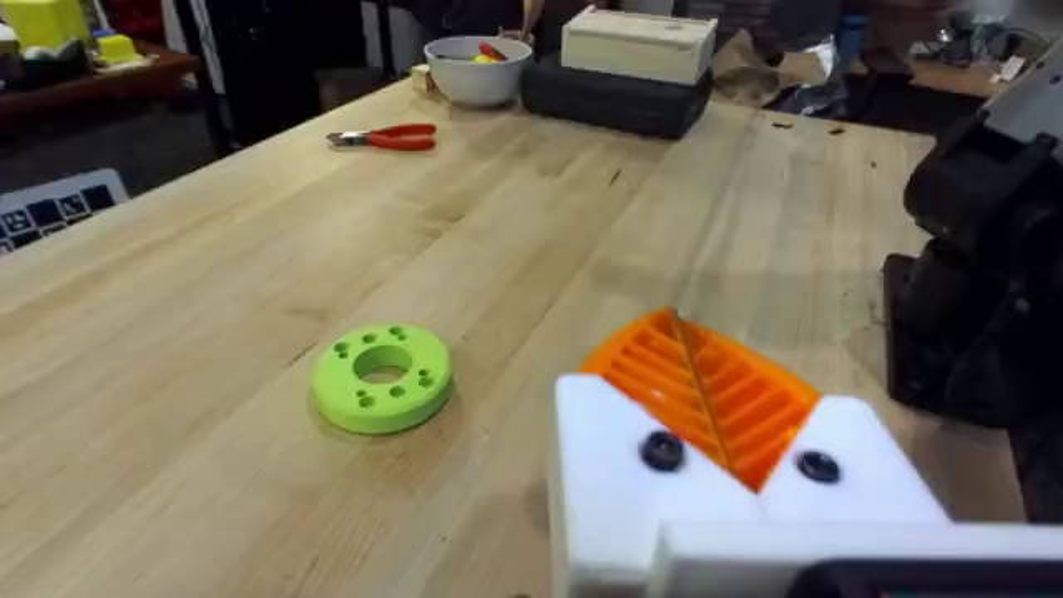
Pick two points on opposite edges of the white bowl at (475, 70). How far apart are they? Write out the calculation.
Physical size ≈ 12.4 cm
Edge pixels: (431, 71), (522, 71)
Size in the image = 522 - 431 = 91 px
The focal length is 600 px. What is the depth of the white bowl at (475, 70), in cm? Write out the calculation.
Distance = focal length × physical size / size in the image = 600 × 12.4 / 91 = 81.8 cm
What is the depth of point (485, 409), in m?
0.392
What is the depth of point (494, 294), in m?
0.495
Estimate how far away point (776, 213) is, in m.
0.629
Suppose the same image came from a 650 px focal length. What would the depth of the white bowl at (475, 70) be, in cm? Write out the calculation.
Distance = focal length × physical size / size in the image = 650 × 12.4 / 91 = 88.6 cm
